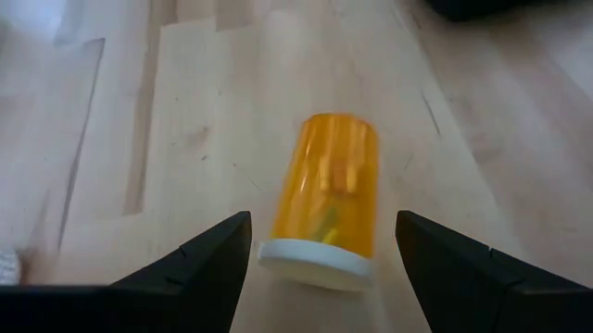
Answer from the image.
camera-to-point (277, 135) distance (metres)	0.169
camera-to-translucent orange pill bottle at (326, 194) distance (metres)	0.107
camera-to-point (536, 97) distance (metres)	0.162
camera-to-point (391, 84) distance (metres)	0.177
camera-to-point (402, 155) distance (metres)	0.155
